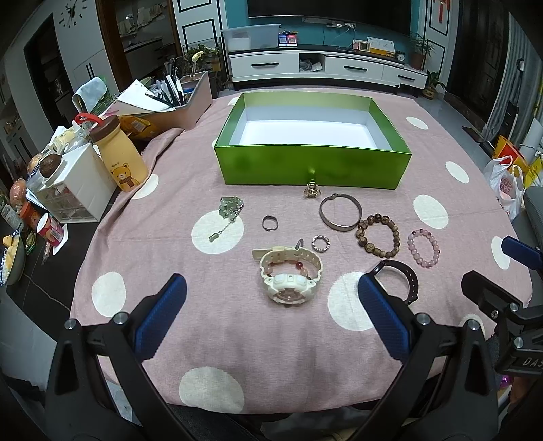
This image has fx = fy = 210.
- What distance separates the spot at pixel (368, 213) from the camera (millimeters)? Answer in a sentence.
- From where the picture was taken, the spot at pixel (368, 213) is about 272mm away.
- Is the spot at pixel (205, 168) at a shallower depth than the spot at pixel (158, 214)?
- No
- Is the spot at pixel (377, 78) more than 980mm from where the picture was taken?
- Yes
